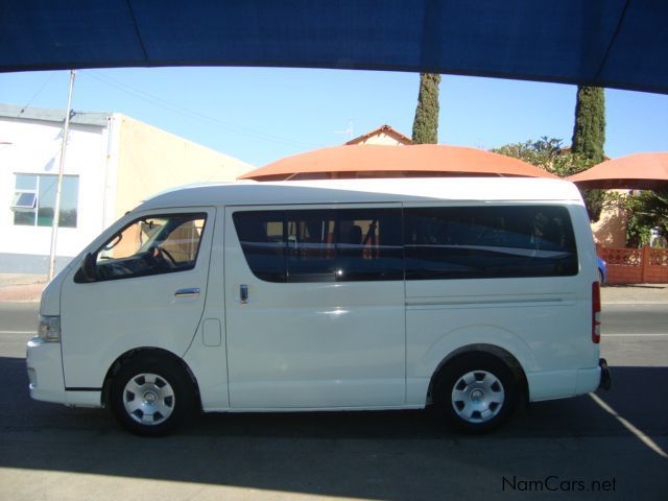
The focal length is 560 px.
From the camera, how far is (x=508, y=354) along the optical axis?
4.86 m

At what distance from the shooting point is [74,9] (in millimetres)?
4852

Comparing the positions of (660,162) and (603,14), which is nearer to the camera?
(603,14)

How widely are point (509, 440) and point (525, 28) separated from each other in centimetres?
360

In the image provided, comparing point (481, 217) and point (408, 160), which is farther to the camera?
point (408, 160)

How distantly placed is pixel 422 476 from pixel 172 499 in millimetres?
1761

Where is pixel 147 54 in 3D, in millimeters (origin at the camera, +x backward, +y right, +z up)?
(-5340, -1766, 1855)

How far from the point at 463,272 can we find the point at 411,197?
78 centimetres

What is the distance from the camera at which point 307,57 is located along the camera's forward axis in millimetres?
5391

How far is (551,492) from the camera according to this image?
152 inches

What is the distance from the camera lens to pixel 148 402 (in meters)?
4.80

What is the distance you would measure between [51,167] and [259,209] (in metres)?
17.4

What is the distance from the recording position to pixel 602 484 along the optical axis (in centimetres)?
397

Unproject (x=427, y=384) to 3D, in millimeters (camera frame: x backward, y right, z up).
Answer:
(-4766, 790, -1134)

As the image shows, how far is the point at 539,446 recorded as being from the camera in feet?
15.4

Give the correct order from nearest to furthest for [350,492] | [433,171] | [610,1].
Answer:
[350,492] < [610,1] < [433,171]

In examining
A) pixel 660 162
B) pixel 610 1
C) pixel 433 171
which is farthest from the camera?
pixel 660 162

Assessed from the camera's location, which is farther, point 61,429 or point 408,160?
point 408,160

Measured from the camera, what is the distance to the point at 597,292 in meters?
4.86

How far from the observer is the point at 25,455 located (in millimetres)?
4504

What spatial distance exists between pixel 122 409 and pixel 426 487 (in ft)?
8.50

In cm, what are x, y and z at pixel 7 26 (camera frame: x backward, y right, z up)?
(-498, -288, 198)

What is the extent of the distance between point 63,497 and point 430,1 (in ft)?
15.5
